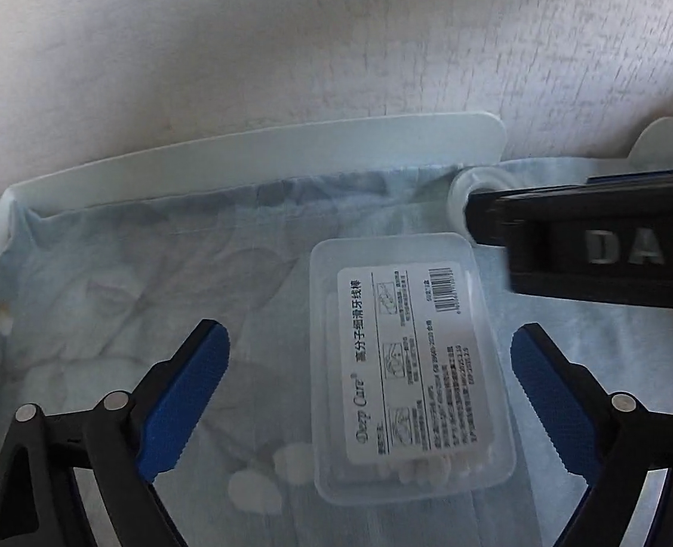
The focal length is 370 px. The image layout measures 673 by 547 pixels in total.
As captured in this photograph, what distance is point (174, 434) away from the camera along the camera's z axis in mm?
81

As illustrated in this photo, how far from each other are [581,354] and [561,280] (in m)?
0.074

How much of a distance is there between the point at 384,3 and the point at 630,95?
142 mm

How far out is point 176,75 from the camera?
0.395 ft

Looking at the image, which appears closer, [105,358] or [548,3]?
[548,3]

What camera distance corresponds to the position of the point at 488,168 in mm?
167

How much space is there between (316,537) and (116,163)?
18.5cm

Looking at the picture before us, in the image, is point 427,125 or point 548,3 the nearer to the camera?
point 548,3

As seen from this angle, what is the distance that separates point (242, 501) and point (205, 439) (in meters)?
0.028

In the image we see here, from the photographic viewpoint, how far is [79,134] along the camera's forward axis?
0.135m

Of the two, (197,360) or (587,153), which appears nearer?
(197,360)

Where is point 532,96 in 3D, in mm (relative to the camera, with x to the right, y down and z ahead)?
(88, -79, 135)

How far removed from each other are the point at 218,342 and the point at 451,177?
12.9 cm

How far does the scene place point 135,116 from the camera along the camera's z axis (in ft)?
0.439

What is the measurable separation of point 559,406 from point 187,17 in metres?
0.168

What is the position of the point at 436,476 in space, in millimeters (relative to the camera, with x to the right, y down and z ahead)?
(34, 74, 115)

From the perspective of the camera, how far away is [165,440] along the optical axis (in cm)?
7.6

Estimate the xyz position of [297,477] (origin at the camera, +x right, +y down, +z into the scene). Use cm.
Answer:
(-1.6, 7.5, 12.0)

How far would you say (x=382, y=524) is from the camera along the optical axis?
0.109m

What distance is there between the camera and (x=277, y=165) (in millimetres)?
168

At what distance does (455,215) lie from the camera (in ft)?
0.525
